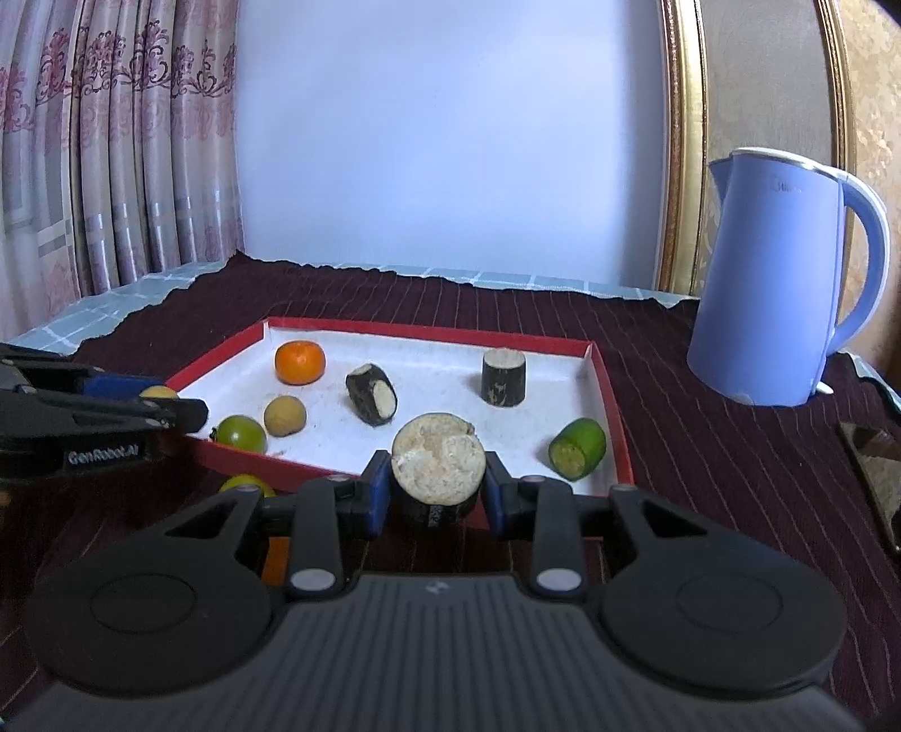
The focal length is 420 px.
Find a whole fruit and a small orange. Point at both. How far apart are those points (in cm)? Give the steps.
Whole fruit: pixel (286, 413), depth ≈ 27.2 cm
Small orange: pixel (298, 359), depth ≈ 33.5 cm
Difference across the image ≈ 3.8 cm
Depth difference = 33.5 - 27.2 = 6.3 cm
Distance = sqrt(difference across the image^2 + depth difference^2) = sqrt(3.8^2 + 6.3^2) = 7.4 cm
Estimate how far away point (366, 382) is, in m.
0.28
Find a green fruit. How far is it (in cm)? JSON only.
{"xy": [242, 433], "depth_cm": 23.6}
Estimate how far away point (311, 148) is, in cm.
102.2
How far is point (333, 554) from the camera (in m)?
0.06
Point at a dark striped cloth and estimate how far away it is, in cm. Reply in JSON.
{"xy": [771, 473], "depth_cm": 21.7}
